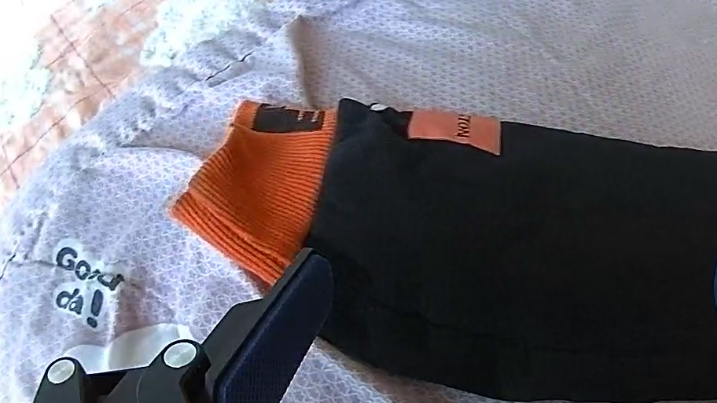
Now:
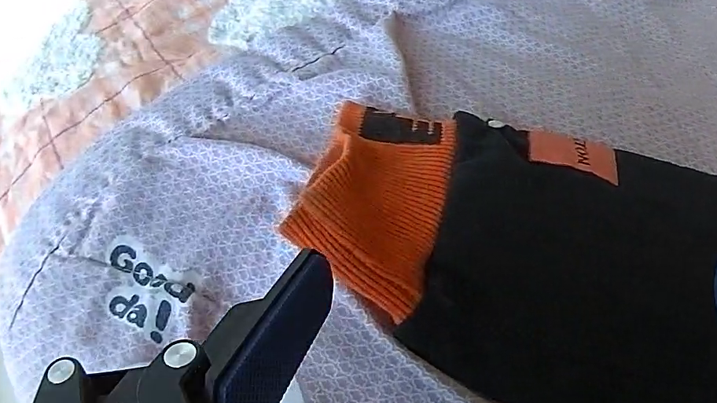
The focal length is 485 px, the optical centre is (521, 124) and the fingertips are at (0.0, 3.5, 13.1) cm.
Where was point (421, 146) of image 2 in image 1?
[303, 133]
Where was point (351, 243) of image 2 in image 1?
[231, 222]
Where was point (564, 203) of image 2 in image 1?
[443, 176]
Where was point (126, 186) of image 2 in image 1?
[67, 195]
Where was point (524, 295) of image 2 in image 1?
[396, 264]
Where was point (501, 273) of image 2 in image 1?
[374, 244]
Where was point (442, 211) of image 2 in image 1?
[319, 190]
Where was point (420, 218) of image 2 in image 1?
[299, 197]
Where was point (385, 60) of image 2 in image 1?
[285, 61]
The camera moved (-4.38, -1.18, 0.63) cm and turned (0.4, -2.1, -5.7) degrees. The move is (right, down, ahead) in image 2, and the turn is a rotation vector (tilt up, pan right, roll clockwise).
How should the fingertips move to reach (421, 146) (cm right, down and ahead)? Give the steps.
In image 1: (303, 133)
Lens distortion: too large to triangulate
Depth by eye: about 18.3 cm
Right of the camera = (x - centre x) * depth / focal length = (421 - 521) * 18.3 / 485 = -3.8 cm
Down from the camera = (y - centre y) * depth / focal length = (146 - 124) * 18.3 / 485 = 0.8 cm
Offset = (right, down, depth) - fingertips = (-3.8, 0.8, 18.3) - (0.0, 3.5, 13.1) = (-3.8, -2.7, 5.2) cm
Between the fingers? no
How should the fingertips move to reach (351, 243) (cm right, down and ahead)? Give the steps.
In image 1: (231, 222)
Lens distortion: too large to triangulate
Depth by eye: about 13.6 cm
Right of the camera: about -5.1 cm
Down from the camera: about 3.6 cm
Offset = (right, down, depth) - fingertips = (-5.1, 3.6, 13.6) - (0.0, 3.5, 13.1) = (-5.1, 0.1, 0.5) cm
Between the fingers? no
